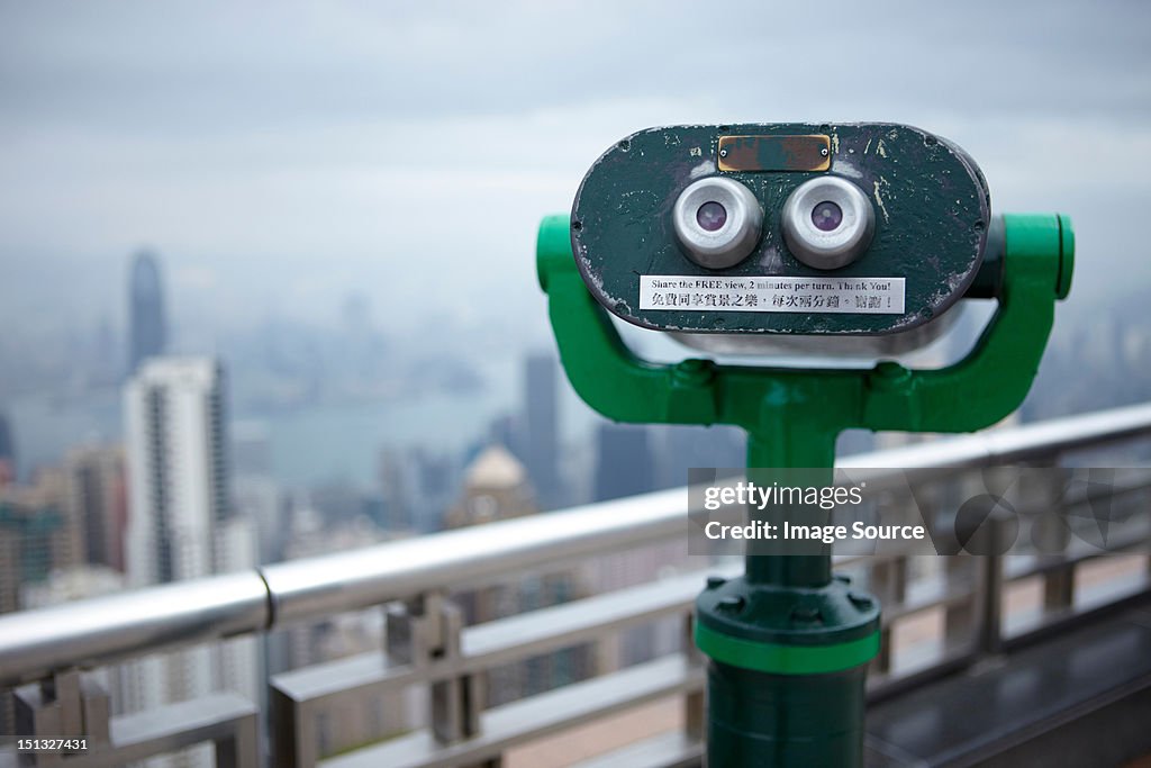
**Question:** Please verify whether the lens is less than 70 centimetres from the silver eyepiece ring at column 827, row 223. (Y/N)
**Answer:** N.

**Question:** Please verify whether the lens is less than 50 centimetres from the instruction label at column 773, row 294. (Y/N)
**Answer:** N.

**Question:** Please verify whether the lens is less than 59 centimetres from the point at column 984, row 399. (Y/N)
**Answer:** N.

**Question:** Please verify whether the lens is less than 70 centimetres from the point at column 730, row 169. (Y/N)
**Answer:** N.

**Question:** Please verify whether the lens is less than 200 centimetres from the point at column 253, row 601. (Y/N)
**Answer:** Y.

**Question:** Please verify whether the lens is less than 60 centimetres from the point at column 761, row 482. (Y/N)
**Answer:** N.

